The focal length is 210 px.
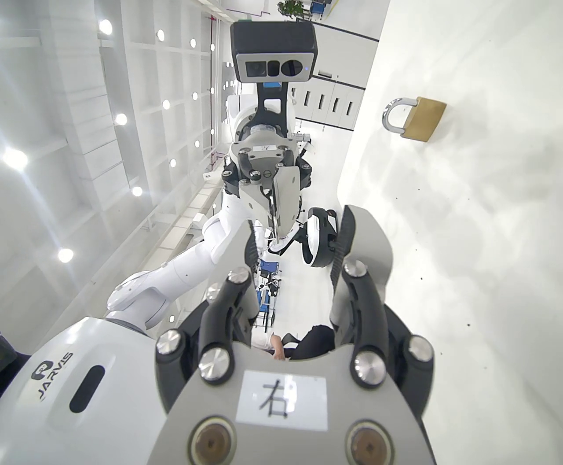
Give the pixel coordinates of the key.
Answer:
(274, 228)

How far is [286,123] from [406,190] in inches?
7.07

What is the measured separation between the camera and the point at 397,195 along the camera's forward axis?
0.30 m

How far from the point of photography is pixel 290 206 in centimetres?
18.5

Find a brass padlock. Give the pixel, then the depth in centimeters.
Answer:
[416,118], 23.4 centimeters

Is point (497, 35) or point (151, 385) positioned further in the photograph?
point (151, 385)

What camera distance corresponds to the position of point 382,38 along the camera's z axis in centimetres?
39.9

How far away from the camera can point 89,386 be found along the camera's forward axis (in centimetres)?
28.6

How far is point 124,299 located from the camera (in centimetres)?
47.3

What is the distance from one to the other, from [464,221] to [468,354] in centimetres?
11.4

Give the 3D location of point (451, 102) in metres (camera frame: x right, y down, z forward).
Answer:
(0.175, -0.123, 0.215)

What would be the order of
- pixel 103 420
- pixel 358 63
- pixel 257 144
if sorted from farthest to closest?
pixel 358 63 → pixel 103 420 → pixel 257 144

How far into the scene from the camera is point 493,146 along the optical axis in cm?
16.5

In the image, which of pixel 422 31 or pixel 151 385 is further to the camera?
pixel 151 385

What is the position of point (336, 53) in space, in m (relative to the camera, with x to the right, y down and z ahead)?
(0.394, -1.312, 1.630)

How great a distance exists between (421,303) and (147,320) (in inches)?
22.92

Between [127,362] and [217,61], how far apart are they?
22.375 ft

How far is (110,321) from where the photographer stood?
412mm

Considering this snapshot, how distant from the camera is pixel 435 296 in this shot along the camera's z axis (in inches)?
8.19
